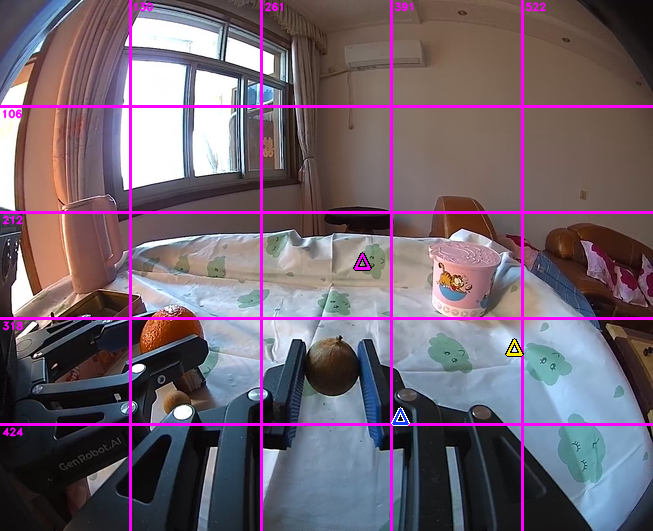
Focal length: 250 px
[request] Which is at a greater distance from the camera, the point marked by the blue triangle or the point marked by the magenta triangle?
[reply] The point marked by the magenta triangle is farther.
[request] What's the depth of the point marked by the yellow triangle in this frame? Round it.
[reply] It's roughly 22 cm from the lens.
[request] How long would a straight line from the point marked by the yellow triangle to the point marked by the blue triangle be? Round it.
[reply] Around 24 cm.
